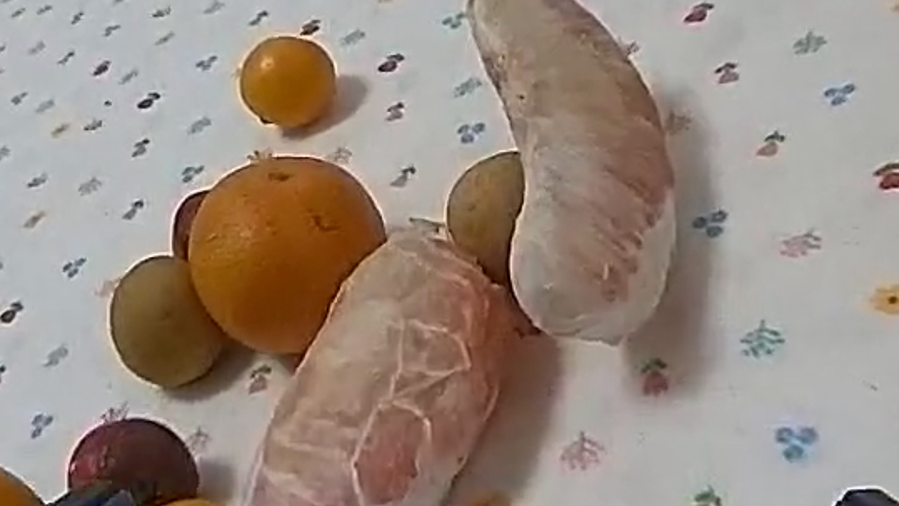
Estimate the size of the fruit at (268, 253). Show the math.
True size ≈ 4.1 cm
Edge pixels: (216, 327), (332, 165)
Size in pixels = √((332 - 216)² + (327 - 165)²) = 199 px
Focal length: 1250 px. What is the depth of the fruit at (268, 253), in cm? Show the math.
Depth = focal length × true size / size in pixels = 1250 × 4.1 / 199 = 25.8 cm
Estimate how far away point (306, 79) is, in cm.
33.0
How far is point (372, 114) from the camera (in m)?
0.331
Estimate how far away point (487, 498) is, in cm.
22.0
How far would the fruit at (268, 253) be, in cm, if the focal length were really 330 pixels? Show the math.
Depth = focal length × true size / size in pixels = 330 × 4.1 / 199 = 6.8 cm
